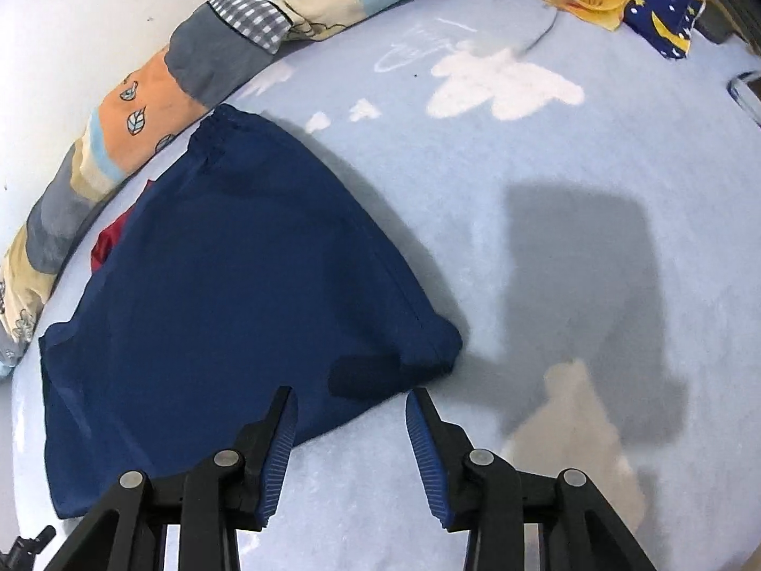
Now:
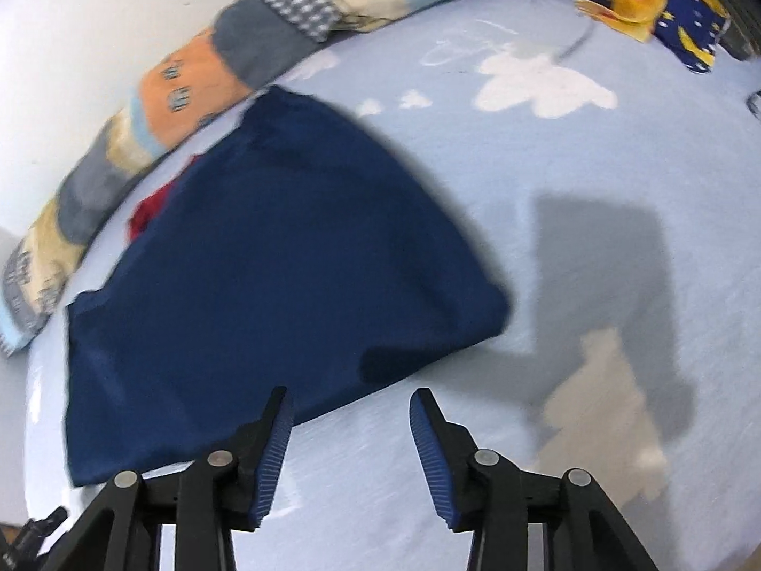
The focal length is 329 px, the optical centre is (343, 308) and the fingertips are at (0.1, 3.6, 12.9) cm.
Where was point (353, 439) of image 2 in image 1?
[304, 482]
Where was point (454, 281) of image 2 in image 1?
[398, 315]
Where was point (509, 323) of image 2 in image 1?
[464, 357]
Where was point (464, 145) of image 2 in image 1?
[416, 157]
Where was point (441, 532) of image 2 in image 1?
[406, 566]
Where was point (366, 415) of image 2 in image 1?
[314, 460]
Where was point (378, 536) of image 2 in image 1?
out of view
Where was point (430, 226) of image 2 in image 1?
[372, 255]
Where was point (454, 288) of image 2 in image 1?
[402, 322]
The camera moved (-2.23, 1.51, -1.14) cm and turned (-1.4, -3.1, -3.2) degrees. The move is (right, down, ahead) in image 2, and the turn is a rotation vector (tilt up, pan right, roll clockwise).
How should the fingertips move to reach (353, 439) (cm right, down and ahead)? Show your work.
In image 1: (304, 482)
Lens distortion: too large to triangulate
Depth ≈ 17.1 cm
Right of the camera ≈ 0.6 cm
Down from the camera ≈ 7.2 cm
Offset = (right, down, depth) - fingertips = (0.6, 7.2, 17.1) - (0.1, 3.6, 12.9) = (0.5, 3.6, 4.2) cm
Between the fingers? no
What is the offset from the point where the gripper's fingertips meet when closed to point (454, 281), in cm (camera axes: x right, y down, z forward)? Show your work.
In image 1: (398, 315)
Lens distortion: too large to triangulate
Depth ≈ 15.6 cm
Right of the camera ≈ 5.5 cm
Down from the camera ≈ -1.3 cm
Offset = (right, down, depth) - fingertips = (5.5, -1.3, 15.6) - (0.1, 3.6, 12.9) = (5.4, -4.9, 2.7) cm
Between the fingers? no
